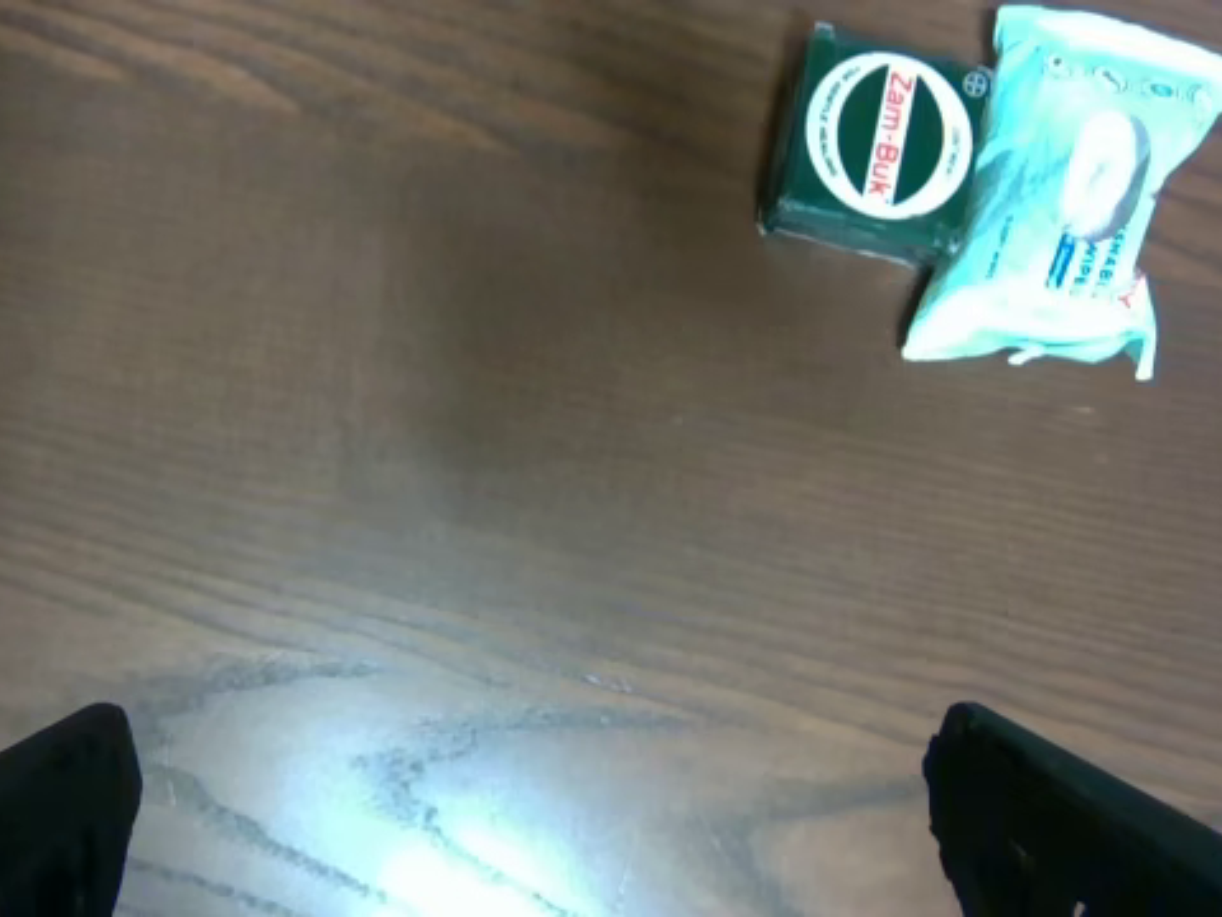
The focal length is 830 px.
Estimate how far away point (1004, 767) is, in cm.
7.8
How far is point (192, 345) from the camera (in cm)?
28.2
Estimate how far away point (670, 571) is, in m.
0.281
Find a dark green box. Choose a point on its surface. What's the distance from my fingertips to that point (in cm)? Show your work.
Where the fingertips would meet: pixel (518, 753), depth: about 9.5 cm
Dark green box: pixel (866, 189), depth: about 26.5 cm
Forward = object depth - fingertip depth = 26.5 - 9.5 = 17.0 cm
Right of the fingertips: about 11.1 cm
Down from the fingertips: about -12.1 cm
Straight-line distance = sqrt(forward^2 + right^2 + down^2) = sqrt(17.0^2 + 11.1^2 + (-12.1)^2) = 23.6 cm
